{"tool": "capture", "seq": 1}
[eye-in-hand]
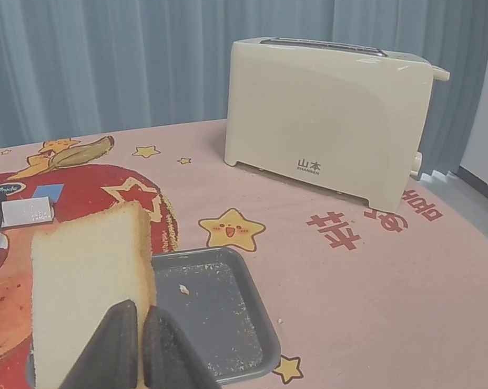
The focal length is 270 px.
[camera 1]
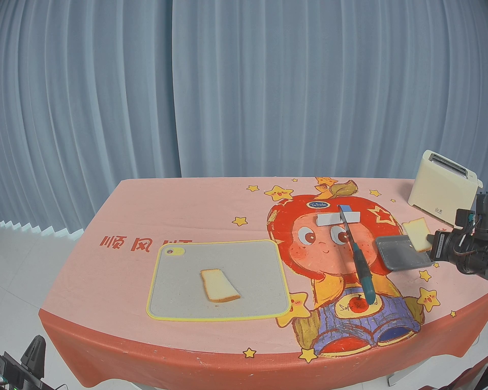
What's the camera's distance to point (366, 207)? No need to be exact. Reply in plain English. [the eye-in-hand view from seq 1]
The depth is 325 mm.

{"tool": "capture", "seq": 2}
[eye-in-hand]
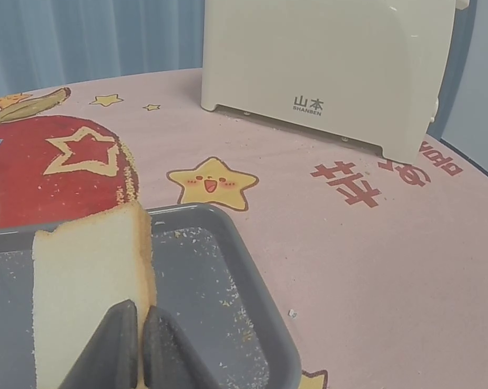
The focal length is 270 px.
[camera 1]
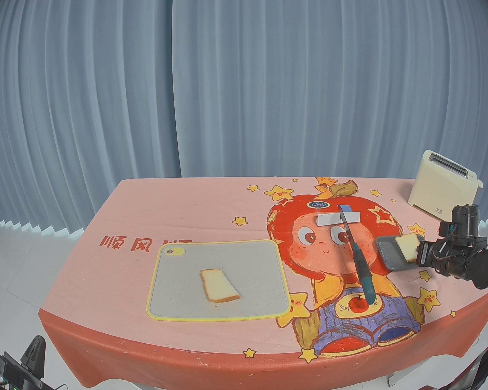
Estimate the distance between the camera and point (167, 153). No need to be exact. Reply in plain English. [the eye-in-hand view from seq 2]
Approximately 216 mm.

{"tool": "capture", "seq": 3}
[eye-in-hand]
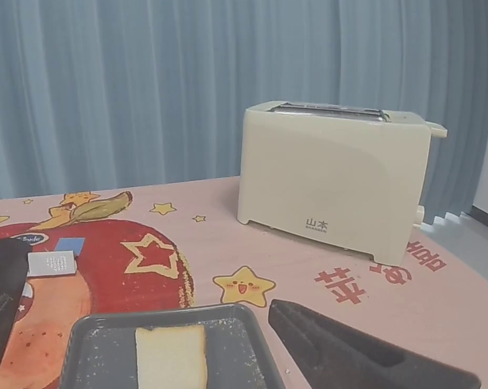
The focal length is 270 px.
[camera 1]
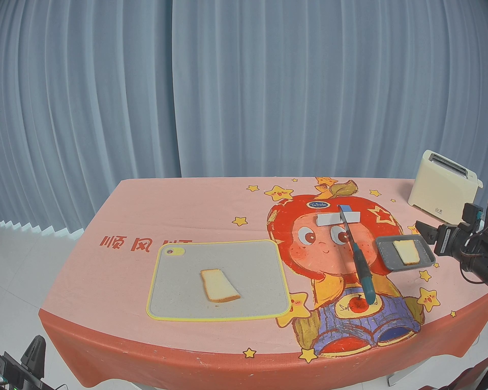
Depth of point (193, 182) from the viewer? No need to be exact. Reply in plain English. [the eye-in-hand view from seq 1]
Point (193, 182) sits about 332 mm away.

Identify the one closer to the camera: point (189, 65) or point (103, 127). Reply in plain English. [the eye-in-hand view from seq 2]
Point (103, 127).

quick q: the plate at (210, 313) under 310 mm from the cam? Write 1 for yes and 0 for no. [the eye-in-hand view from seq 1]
1

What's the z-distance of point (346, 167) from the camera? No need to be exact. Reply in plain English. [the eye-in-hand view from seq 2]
Somewhere near 235 mm.

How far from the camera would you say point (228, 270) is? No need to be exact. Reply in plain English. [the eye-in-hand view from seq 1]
Roughly 223 mm.

